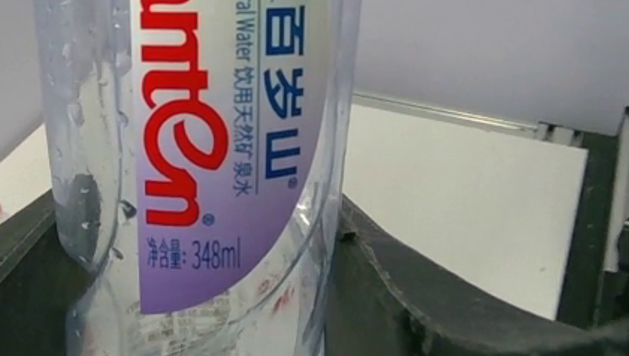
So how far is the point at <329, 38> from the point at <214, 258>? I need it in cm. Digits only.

3

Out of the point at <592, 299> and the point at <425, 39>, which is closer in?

point at <592, 299>

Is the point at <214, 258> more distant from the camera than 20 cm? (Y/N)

N

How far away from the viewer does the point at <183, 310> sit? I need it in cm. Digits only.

9

